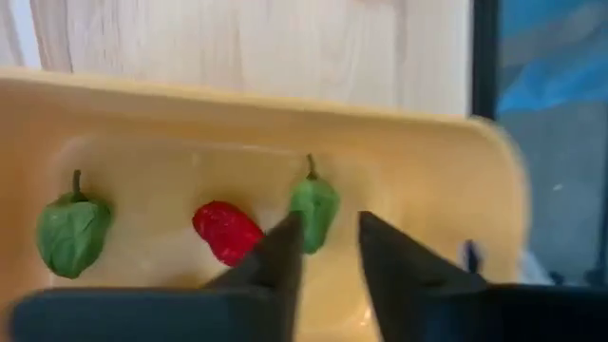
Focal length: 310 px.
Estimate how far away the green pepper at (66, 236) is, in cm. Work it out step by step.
Actual span: about 3.5 cm
Edges: (45, 263), (97, 200)
Span in pixels = sqrt((97 - 45)^2 + (263 - 200)^2) = 82 px
Depth = focal length * actual span / span in pixels = 310 * 3.5 / 82 = 13.2 cm
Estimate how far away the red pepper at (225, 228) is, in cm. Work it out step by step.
Actual span: about 2.3 cm
Edges: (209, 245), (242, 212)
Span in pixels = sqrt((242 - 209)^2 + (245 - 212)^2) = 47 px
Depth = focal length * actual span / span in pixels = 310 * 2.3 / 47 = 15.2 cm
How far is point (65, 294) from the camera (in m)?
0.035
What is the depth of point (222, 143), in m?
0.160
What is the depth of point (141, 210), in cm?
15.5
